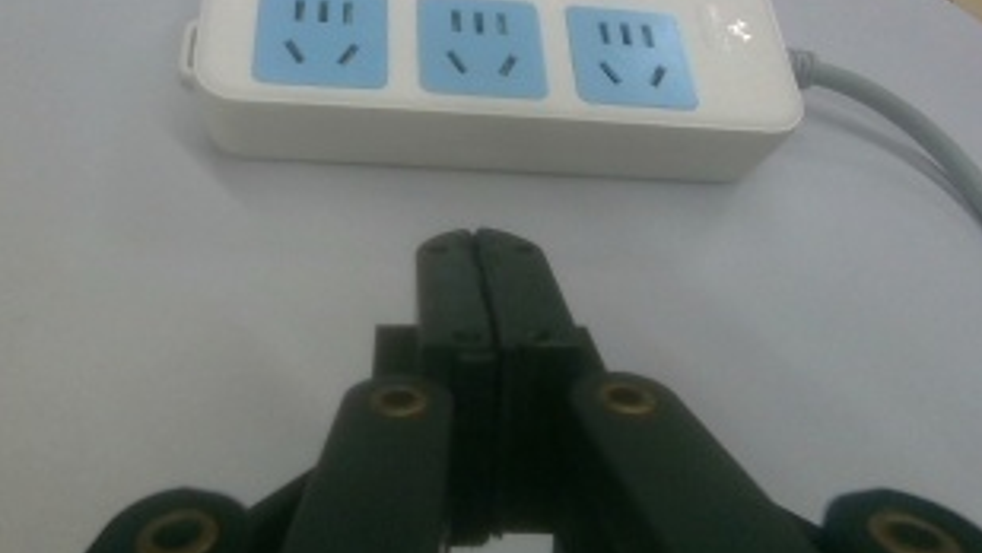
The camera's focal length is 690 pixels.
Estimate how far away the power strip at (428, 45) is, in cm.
19.3
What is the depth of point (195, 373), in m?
0.17
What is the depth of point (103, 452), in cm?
15.9
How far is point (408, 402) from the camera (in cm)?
7.4
